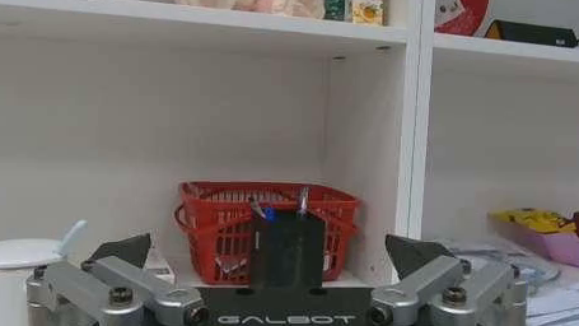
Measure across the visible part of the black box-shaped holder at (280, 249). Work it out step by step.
Physical size ≈ 8.4 cm
Edges: (252, 249), (323, 249)
Size in pixels = 323 - 252 = 71 px
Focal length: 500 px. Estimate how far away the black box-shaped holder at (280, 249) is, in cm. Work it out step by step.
Distance = focal length * physical size / size in pixels = 500 * 8.4 / 71 = 59.2 cm
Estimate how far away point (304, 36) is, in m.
0.616
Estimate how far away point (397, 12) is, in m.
0.647
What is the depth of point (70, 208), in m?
0.761
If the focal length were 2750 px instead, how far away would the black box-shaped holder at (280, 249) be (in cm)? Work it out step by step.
Distance = focal length * physical size / size in pixels = 2750 * 8.4 / 71 = 325.4 cm
